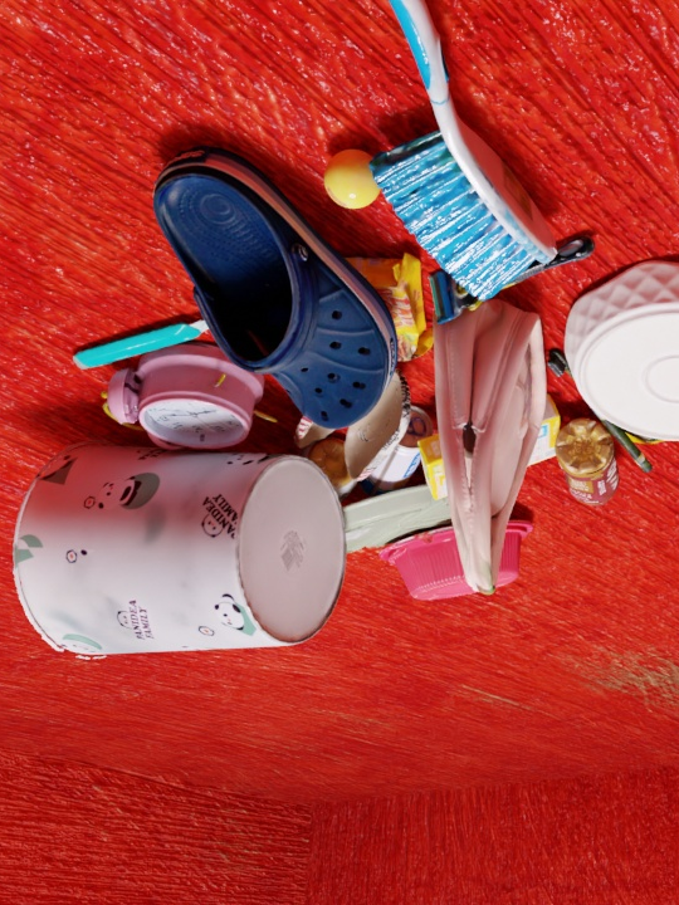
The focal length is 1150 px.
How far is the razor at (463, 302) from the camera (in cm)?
91.6
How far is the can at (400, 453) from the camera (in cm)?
119.3
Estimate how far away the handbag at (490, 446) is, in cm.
98.8
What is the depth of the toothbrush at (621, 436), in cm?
110.0
